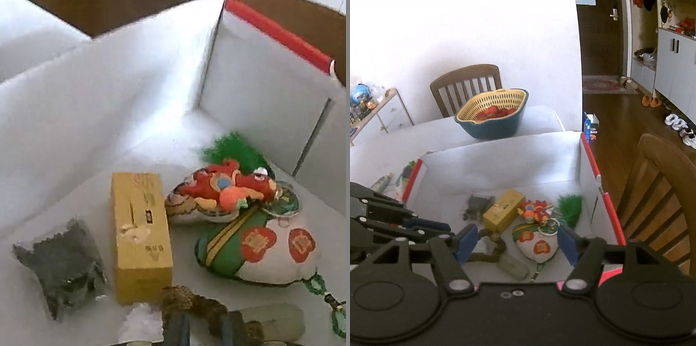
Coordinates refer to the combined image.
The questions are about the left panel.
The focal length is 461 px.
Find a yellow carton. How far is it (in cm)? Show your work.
Position in the image: (142, 227)
Endpoints: (139, 173), (145, 302)
Size in pixels = √((145 − 139)² + (302 − 173)²) = 129 px
Real size ≈ 8.1 cm
Distance = focal length × real size / size in pixels = 461 × 8.1 / 129 = 28.9 cm
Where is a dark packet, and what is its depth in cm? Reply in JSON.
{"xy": [64, 265], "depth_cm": 24.8}
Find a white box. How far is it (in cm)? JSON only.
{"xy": [14, 129], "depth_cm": 22.8}
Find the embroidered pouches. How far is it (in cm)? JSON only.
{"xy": [254, 233], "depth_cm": 27.2}
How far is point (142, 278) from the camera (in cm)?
25.4
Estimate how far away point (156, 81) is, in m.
0.313
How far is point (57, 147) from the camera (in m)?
0.269
